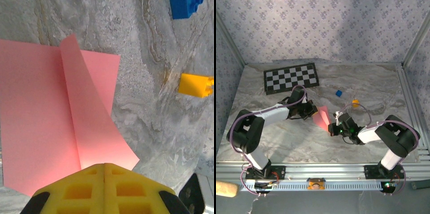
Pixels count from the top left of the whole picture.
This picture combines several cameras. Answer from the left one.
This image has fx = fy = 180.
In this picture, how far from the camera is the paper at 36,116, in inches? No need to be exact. 5 inches.
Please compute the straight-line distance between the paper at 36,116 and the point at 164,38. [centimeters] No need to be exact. approx 18 centimeters
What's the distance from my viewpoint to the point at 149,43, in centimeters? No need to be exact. I'd say 20 centimeters.
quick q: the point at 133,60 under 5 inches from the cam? No
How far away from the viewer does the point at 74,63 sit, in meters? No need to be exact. Its depth is about 0.11 meters.
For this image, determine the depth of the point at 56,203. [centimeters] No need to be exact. 6 centimeters or so.
